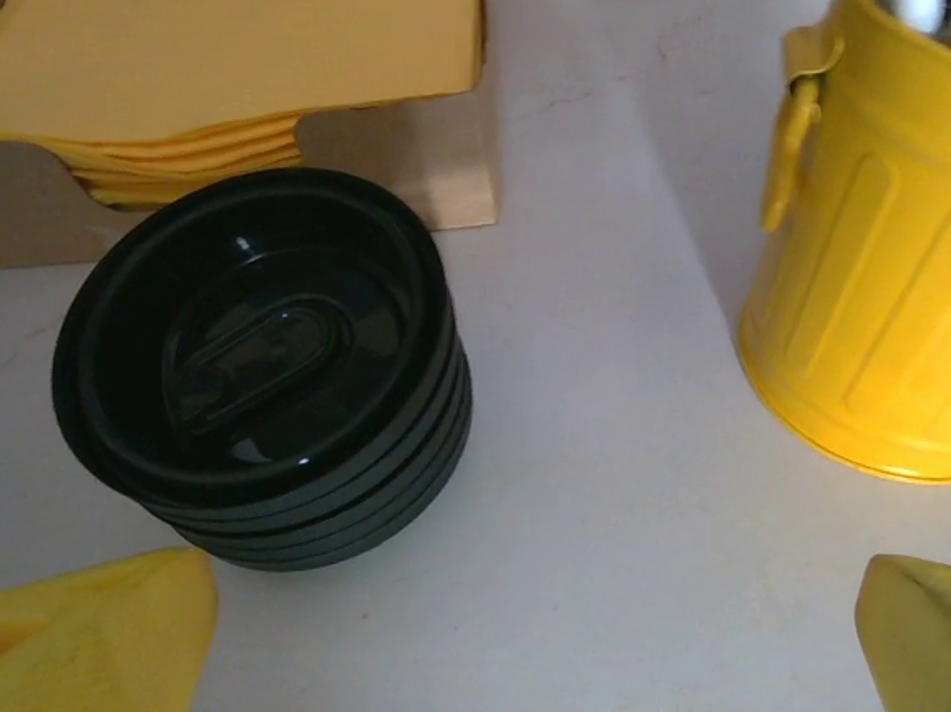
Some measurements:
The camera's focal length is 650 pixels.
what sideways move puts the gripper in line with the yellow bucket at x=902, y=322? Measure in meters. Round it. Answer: About 0.08 meters right, I think.
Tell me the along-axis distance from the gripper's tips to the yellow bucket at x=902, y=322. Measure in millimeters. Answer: 61 millimeters in the pointing direction.
